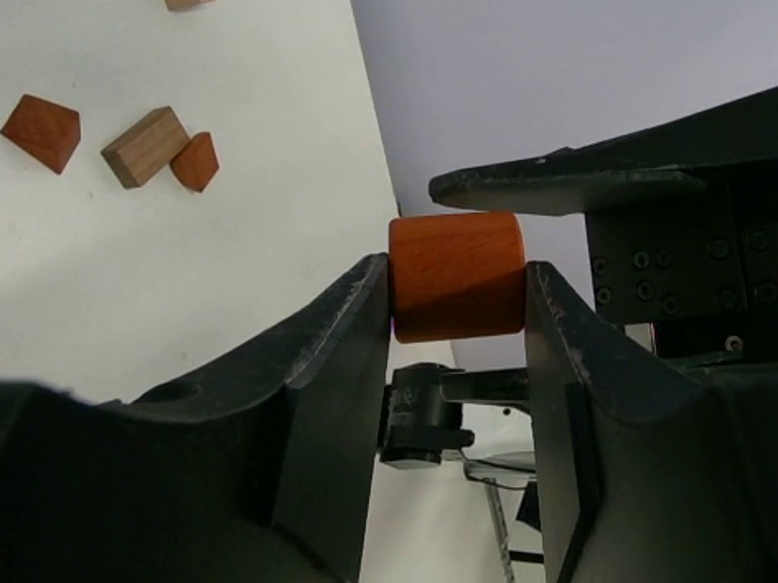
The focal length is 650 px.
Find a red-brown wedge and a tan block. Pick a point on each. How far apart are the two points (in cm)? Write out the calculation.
Red-brown wedge: pixel (42, 130), depth ≈ 35.7 cm
Tan block: pixel (144, 147), depth ≈ 42.0 cm
Offset in the image plane ≈ 2.5 cm
Depth offset = 42.0 − 35.7 = 6.3 cm
Total distance = √(offset in the image plane² + depth offset²) = √(2.5² + 6.3²) = 6.8 cm
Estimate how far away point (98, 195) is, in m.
0.399
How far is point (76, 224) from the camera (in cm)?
38.3
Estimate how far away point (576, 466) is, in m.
0.074
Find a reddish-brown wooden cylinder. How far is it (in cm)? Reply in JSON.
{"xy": [457, 274], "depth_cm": 14.0}
